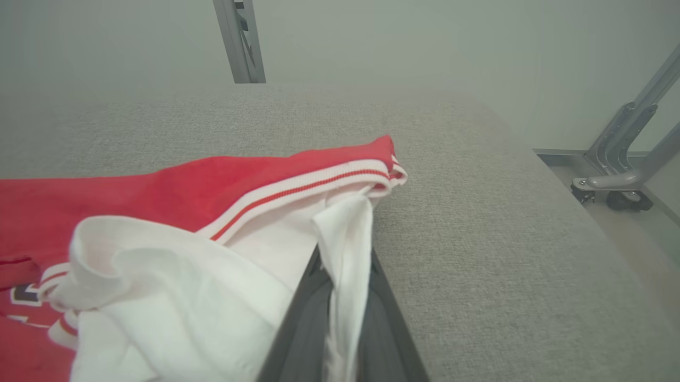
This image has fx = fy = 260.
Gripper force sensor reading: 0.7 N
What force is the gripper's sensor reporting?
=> The gripper's force sensor is reporting 0.7 N.
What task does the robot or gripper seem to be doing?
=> Handling or folding a garment
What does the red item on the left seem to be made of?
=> It seems to be made of fabric.
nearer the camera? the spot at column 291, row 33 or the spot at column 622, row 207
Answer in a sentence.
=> Looking at the spot at column 291, row 33 and the spot at column 622, row 207, the camera sits closer to the spot at column 291, row 33.
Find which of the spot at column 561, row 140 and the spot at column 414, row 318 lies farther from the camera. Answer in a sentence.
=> Of the spot at column 561, row 140 and the spot at column 414, row 318, the one with the larger depth is the spot at column 561, row 140.
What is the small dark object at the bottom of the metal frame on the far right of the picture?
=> It looks like a caster wheel.
